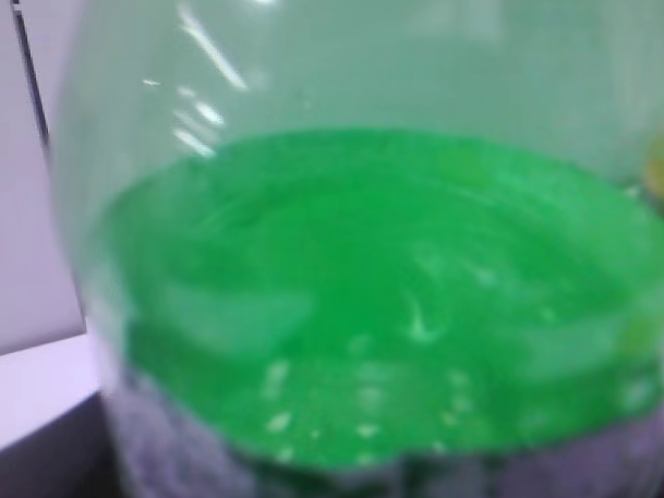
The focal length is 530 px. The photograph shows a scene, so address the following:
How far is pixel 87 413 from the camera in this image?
85mm

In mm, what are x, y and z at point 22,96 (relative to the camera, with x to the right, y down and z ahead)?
(-132, -65, 228)

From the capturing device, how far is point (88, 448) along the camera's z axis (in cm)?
7.5

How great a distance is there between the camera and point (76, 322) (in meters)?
0.262

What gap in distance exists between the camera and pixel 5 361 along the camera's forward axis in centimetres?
21.9

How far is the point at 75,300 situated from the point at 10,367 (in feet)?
0.202

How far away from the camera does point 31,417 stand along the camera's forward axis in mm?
197

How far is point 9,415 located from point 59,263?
0.310 ft

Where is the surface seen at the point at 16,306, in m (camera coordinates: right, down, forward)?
(-0.147, 0.027, 0.254)

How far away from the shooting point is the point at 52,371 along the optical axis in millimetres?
215

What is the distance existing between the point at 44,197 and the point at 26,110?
0.138 ft

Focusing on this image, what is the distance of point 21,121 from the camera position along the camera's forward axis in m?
0.232

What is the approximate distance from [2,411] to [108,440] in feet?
0.493

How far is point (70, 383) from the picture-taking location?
0.692 feet

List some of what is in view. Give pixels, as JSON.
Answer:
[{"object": "bottle", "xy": [373, 288]}]
